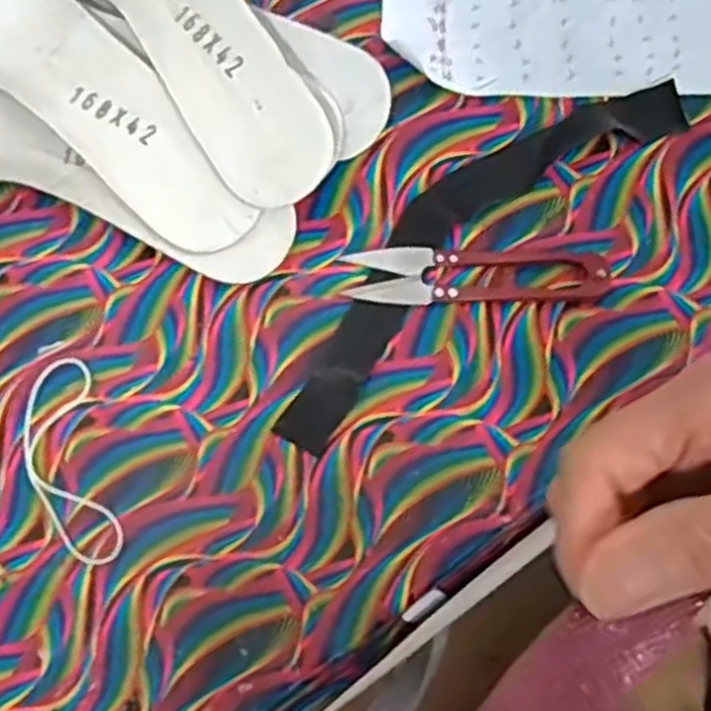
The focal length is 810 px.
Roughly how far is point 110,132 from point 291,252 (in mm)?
96

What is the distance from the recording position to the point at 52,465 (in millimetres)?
358

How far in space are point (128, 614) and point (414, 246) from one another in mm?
195

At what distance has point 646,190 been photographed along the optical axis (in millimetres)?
358

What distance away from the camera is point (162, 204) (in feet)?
1.183

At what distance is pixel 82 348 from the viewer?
37.2 centimetres

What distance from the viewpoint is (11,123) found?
1.262ft

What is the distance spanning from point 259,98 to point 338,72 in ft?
0.142

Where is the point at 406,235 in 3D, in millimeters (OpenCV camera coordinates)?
(24, -55, 367)

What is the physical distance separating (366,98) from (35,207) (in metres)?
0.164

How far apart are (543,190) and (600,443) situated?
187 millimetres

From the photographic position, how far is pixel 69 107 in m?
0.369

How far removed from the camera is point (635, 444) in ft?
0.675

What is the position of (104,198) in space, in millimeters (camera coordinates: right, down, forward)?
(-111, -70, 367)

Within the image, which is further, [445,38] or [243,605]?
[445,38]

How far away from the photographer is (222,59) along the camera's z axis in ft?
1.175

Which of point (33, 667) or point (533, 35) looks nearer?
point (33, 667)

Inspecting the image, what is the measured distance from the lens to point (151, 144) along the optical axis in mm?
364

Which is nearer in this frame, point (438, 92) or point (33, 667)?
point (33, 667)

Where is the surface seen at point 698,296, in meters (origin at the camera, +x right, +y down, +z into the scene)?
(0.151, -0.026, 0.343)

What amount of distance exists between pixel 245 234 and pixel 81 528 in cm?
14.2
